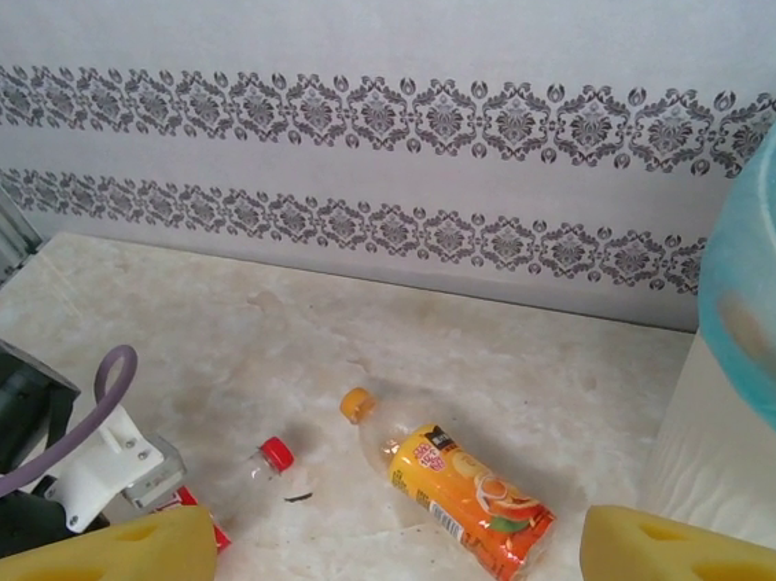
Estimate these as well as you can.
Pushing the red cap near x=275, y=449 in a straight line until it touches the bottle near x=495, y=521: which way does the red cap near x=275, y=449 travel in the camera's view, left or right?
Right
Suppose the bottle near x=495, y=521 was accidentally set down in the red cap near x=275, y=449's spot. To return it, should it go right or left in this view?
Right
